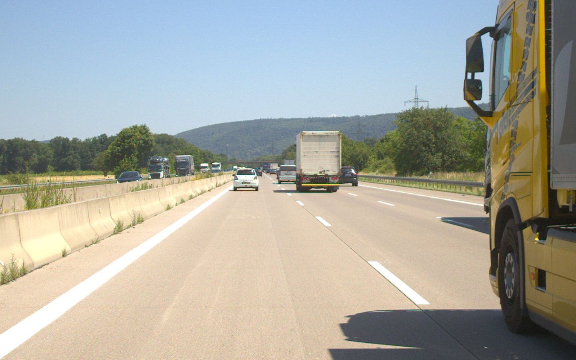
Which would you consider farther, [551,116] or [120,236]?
[120,236]

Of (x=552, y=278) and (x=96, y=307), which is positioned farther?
(x=96, y=307)

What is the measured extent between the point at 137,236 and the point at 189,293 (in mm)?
11478

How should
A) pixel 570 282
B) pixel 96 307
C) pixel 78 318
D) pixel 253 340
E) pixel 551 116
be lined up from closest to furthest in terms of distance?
pixel 570 282 < pixel 551 116 < pixel 253 340 < pixel 78 318 < pixel 96 307

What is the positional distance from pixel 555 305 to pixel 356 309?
342cm

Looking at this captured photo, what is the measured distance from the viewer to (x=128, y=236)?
25.3 metres

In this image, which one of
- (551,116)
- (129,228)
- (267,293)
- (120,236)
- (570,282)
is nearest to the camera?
(570,282)

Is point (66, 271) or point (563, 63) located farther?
point (66, 271)

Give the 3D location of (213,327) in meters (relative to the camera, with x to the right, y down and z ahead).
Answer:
(-0.70, 1.38, 11.16)

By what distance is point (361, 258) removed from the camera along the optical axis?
19609 mm

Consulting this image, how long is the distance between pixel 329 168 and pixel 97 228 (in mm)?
49720

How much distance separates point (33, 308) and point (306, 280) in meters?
4.37

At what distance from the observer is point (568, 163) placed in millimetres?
9086

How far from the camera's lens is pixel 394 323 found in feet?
37.8

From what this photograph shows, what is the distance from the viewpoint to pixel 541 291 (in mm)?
9842

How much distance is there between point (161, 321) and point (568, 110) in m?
4.64

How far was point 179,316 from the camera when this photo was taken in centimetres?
1200

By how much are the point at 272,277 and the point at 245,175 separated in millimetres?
61209

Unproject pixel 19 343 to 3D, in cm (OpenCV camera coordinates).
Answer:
(-229, 139, 1007)

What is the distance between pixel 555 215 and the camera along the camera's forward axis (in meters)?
9.32

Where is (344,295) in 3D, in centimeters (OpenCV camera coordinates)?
(67, 136, 1394)

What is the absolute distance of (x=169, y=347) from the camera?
9965 millimetres

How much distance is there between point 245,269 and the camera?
17.5m
